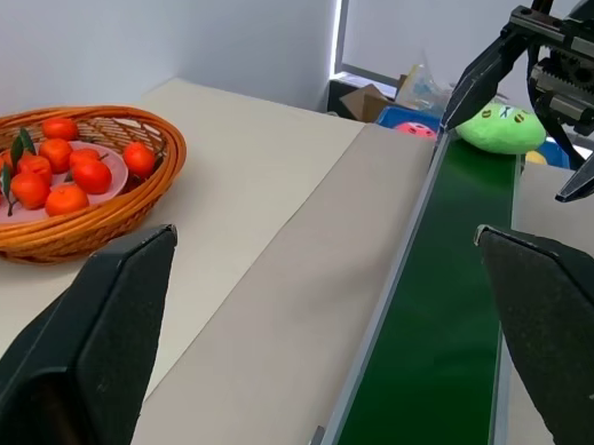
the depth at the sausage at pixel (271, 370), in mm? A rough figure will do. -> This image doesn't seem to have a sausage in it.
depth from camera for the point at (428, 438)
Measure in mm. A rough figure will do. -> I'd estimate 241 mm.
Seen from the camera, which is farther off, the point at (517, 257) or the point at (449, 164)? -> Farther: the point at (449, 164)
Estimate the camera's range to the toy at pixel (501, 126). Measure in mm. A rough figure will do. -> Maybe 477 mm.
